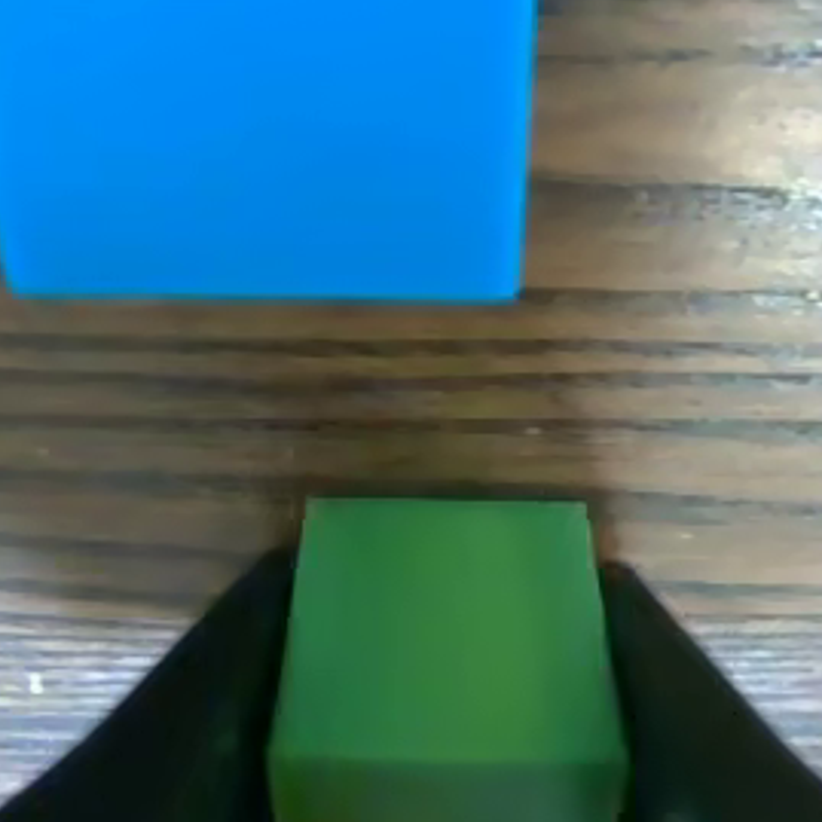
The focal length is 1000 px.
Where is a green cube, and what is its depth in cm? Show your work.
Location: (450, 728)
Edge pixels: (285, 667), (609, 667)
Apparent size = 609 - 285 = 324 px
True size: about 2.5 cm
Depth = focal length * true size / apparent size = 1000 * 2.5 / 324 = 7.7 cm
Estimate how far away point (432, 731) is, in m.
0.071
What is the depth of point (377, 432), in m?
0.088
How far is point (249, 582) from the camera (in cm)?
8.3
